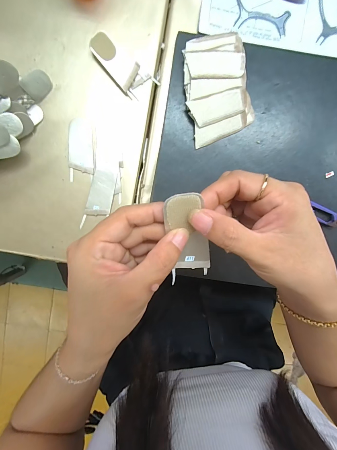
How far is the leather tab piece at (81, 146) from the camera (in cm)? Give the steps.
Endpoints: (72, 119), (72, 182)
Physical span ≈ 8.2 cm
Span in the image = 182 − 119 = 63 px
Focal length ≈ 230 px
Depth = focal length × physical span / span in the image = 230 × 8.2 / 63 = 29.9 cm
